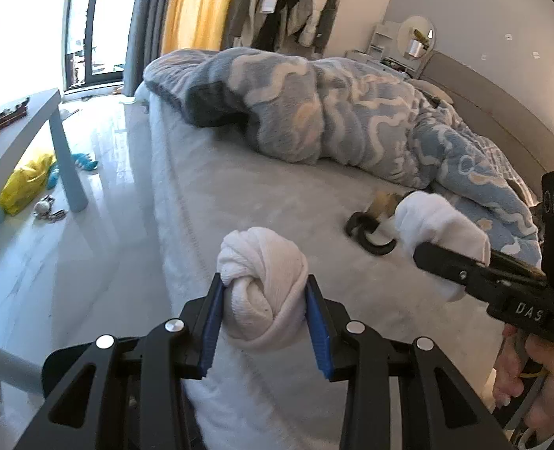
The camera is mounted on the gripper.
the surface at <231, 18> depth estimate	119.8 cm
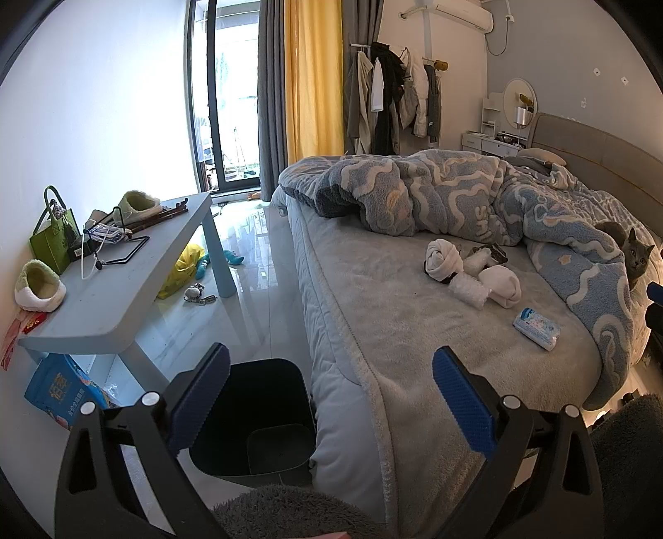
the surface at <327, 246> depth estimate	50.3 cm
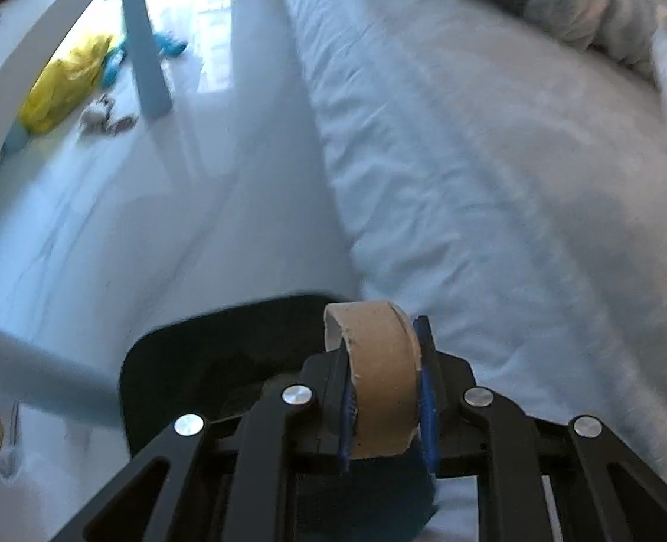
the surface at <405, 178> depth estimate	25.3 cm
